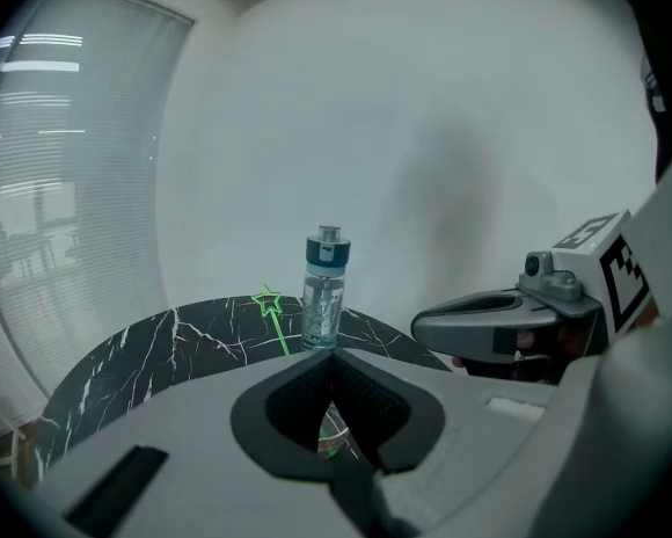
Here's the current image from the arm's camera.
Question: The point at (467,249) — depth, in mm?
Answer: 475 mm

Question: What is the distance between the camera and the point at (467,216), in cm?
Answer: 44.9 cm

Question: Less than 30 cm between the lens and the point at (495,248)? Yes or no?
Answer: no

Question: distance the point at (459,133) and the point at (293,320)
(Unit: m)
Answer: 0.729 m

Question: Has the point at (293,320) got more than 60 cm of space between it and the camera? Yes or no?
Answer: no

